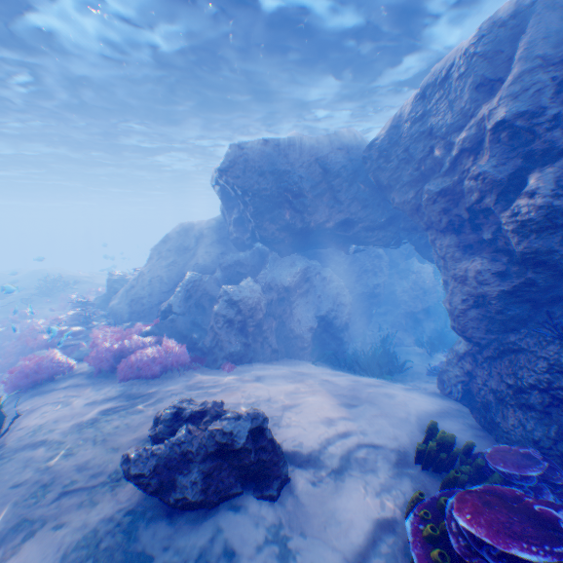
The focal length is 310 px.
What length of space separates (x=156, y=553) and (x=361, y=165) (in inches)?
406

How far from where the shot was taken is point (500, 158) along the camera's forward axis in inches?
237

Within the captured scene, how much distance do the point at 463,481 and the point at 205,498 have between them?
3.73 meters

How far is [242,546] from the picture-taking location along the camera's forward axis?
364 cm

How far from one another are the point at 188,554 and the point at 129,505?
1058mm

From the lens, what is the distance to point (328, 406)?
6.29 meters

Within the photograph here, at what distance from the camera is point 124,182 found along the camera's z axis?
38294mm

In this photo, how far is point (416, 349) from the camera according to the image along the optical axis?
1483 centimetres

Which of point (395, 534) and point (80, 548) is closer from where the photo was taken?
point (80, 548)

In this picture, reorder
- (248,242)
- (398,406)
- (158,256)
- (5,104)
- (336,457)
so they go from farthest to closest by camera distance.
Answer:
(5,104) → (158,256) → (248,242) → (398,406) → (336,457)

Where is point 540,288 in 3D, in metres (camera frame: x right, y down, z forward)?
(4.88, 0.13, 5.83)

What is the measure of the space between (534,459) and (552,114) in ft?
18.4

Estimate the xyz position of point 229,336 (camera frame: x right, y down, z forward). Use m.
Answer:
(-1.55, 1.63, 9.32)

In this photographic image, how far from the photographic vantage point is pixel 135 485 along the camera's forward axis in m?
4.29

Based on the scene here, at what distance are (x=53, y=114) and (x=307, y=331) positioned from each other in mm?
18993

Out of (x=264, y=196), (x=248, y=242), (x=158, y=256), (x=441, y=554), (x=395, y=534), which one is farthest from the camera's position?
(x=158, y=256)

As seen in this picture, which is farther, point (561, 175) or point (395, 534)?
point (561, 175)

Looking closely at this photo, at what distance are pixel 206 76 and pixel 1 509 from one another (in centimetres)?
1568

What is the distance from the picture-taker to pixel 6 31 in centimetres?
1074

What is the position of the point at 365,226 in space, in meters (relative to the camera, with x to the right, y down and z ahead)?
(2.90, -1.90, 10.65)

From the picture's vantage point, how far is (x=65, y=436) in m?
5.60

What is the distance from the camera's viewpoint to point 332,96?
16.3 m

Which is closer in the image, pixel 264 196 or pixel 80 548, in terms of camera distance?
pixel 80 548
